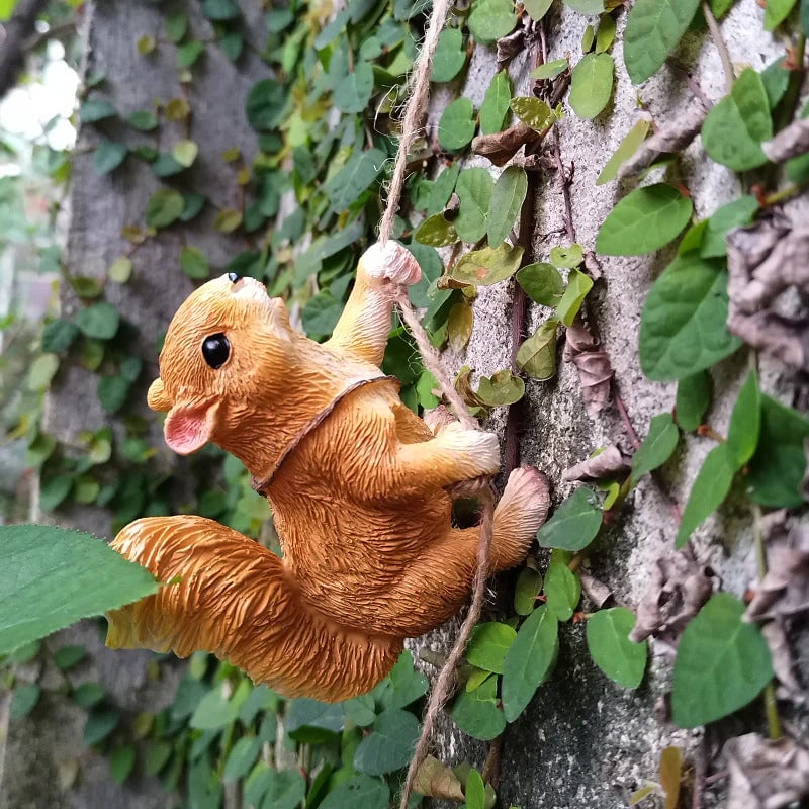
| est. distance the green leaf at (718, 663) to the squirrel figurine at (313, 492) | 11 centimetres. |
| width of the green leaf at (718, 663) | 2 centimetres. |
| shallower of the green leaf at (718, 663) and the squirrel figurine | The green leaf. |
